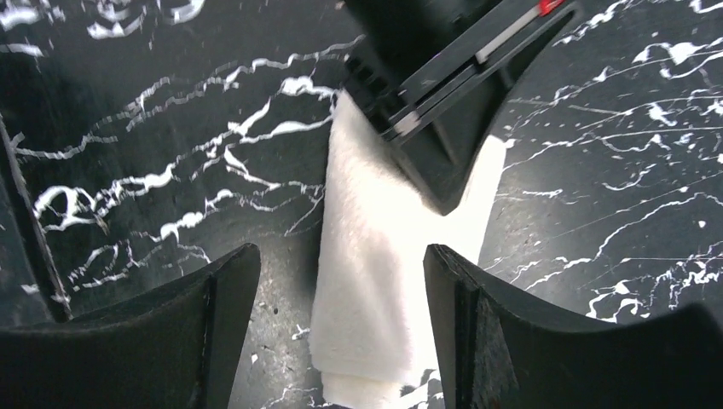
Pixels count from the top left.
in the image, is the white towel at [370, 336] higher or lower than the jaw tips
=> Lower.
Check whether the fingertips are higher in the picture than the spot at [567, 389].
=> Yes.
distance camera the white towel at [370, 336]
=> Around 18.9 cm.
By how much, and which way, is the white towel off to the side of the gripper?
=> 1.2 cm right.
